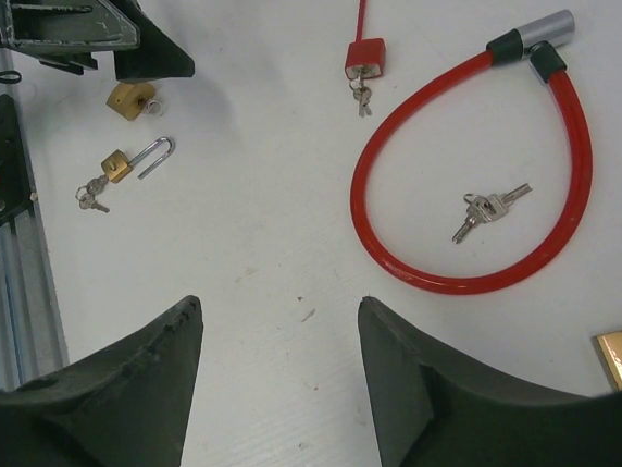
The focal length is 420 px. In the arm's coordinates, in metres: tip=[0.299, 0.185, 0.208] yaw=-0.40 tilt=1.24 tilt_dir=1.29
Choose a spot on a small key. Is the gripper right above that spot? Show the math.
Small key: at (86, 203)
Spot straight below the gripper: (364, 360)
Gap right in the picture ≈ -0.292 m
Gap up in the picture ≈ 0.175 m
Picture right, in the arm's axes = (cos(yaw), sin(yaw)) = (cos(-0.40), sin(-0.40)) = (0.921, -0.389)
Picture up, in the arm's axes = (-sin(yaw), cos(yaw)) = (0.389, 0.921)
Move = gap right × picture right + gap up × picture up = -0.292 × (0.921, -0.389) + 0.175 × (0.389, 0.921) = (-0.201, 0.275) m
Goal = tip + move = (0.299, 0.185) + (-0.201, 0.275) = (0.098, 0.460) m
Length of the move = √((-0.201)² + 0.275²) = 0.341 m
Lined up (within 0.02 m)? 0.341 ≥ 0.02, so no
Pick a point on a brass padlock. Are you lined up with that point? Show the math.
Brass padlock: at (129, 99)
Spot straight below the gripper: (364, 360)
Gap right in the picture ≈ -0.242 m
Gap up in the picture ≈ 0.289 m
Picture right, in the arm's axes = (cos(yaw), sin(yaw)) = (cos(-0.40), sin(-0.40)) = (0.921, -0.389)
Picture up, in the arm's axes = (-sin(yaw), cos(yaw)) = (0.389, 0.921)
Move = gap right × picture right + gap up × picture up = -0.242 × (0.921, -0.389) + 0.289 × (0.389, 0.921) = (-0.110, 0.360) m
Goal = tip + move = (0.299, 0.185) + (-0.110, 0.360) = (0.189, 0.545) m
Length of the move = √((-0.110)² + 0.360²) = 0.376 m
Lined up (within 0.02 m)? 0.376 ≥ 0.02, so no
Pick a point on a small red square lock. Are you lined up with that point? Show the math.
Small red square lock: at (364, 64)
Spot straight below the gripper: (364, 360)
Gap right in the picture ≈ 0.020 m
Gap up in the picture ≈ 0.257 m
Picture right, in the arm's axes = (cos(yaw), sin(yaw)) = (cos(-0.40), sin(-0.40)) = (0.921, -0.389)
Picture up, in the arm's axes = (-sin(yaw), cos(yaw)) = (0.389, 0.921)
Move = gap right × picture right + gap up × picture up = 0.020 × (0.921, -0.389) + 0.257 × (0.389, 0.921) = (0.118, 0.229) m
Goal = tip + move = (0.299, 0.185) + (0.118, 0.229) = (0.417, 0.414) m
Length of the move = √(0.118² + 0.229²) = 0.258 m
Lined up (within 0.02 m)? 0.258 ≥ 0.02, so no
